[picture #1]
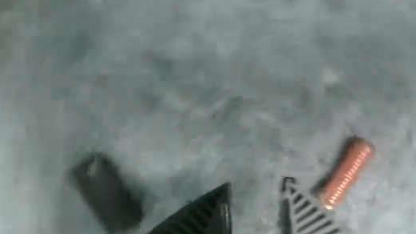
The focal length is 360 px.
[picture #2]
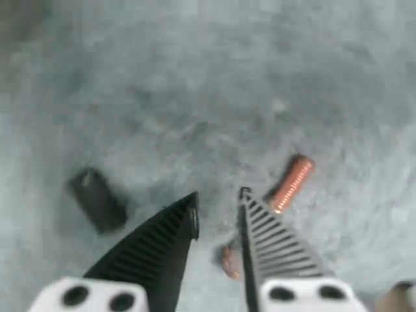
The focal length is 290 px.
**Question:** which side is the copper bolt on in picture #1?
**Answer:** right

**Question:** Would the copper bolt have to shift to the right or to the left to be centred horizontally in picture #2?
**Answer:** left

